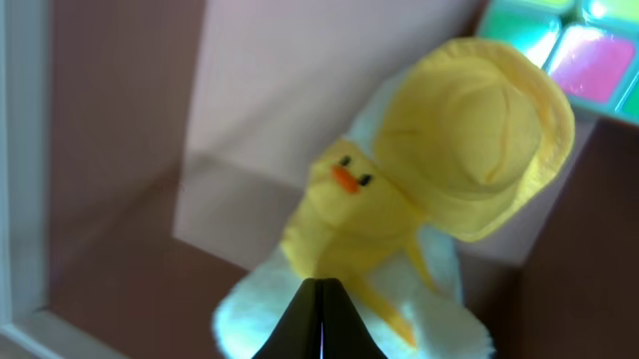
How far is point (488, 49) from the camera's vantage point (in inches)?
3.08

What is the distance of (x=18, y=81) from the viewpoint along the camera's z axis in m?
0.102

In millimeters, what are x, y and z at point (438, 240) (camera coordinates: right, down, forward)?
(37, 19, 99)

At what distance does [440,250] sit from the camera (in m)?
0.099

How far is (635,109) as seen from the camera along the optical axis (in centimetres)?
8.0

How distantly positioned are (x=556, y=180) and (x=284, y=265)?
0.120 m

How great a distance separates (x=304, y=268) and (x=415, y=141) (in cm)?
5.0

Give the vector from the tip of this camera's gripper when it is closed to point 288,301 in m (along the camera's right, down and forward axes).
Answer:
(-0.009, 0.003, 0.005)

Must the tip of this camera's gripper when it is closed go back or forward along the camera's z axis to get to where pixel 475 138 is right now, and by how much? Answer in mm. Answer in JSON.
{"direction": "back", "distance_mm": 21}

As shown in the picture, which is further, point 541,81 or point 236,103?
point 236,103

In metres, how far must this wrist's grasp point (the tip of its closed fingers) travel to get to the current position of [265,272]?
0.021

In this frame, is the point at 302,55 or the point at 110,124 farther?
the point at 302,55

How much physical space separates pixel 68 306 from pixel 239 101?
121 millimetres

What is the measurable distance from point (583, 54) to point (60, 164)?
17.2cm

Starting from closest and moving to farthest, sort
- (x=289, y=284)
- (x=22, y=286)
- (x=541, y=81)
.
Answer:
(x=541, y=81)
(x=289, y=284)
(x=22, y=286)

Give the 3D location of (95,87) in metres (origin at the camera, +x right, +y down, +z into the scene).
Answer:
(-0.087, -0.036, 0.126)

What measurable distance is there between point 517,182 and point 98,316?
16.4 cm

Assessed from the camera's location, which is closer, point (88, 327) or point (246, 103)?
point (88, 327)

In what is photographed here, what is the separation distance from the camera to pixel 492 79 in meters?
0.075

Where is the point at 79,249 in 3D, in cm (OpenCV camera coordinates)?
(-10.6, 3.2, 14.3)

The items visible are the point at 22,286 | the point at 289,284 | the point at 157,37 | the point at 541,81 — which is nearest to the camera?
the point at 541,81

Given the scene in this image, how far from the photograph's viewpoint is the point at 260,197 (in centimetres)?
18.2

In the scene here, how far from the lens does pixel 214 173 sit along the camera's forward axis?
188mm

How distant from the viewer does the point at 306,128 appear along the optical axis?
0.542 feet

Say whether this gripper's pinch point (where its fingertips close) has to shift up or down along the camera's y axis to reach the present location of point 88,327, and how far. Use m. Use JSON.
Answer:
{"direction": "down", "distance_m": 0.026}

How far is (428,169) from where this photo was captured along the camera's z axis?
0.082 metres

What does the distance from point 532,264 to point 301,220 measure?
0.353ft
